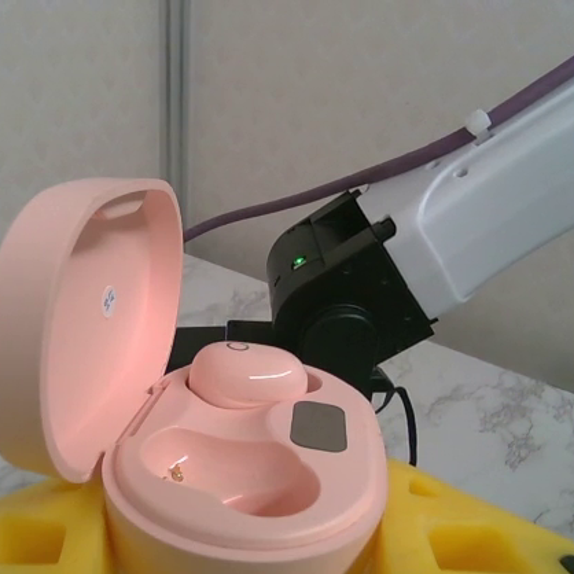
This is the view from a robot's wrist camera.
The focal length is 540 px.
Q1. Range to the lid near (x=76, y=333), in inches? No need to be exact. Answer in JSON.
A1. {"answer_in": 3}

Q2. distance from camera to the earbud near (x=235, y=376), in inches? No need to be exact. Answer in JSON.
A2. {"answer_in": 4}

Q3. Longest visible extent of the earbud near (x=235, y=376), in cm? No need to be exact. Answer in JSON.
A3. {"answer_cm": 2}

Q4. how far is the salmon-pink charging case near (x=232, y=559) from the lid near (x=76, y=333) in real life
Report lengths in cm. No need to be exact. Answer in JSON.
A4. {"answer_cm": 4}

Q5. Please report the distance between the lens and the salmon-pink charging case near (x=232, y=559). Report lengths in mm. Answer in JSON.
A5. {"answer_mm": 59}

